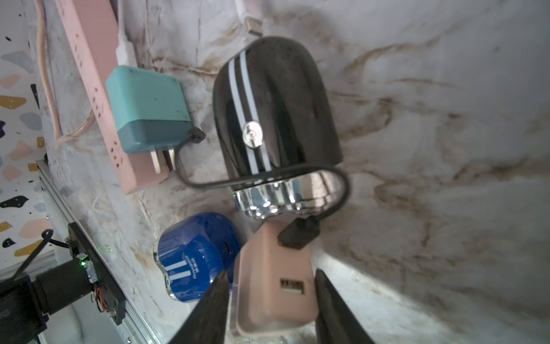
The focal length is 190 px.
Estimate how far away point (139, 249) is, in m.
0.240
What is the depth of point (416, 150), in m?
0.077
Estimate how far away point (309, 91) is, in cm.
7.0
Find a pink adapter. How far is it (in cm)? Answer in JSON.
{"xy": [274, 286], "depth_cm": 7.3}
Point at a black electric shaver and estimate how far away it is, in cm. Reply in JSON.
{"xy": [276, 113], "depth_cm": 7.2}
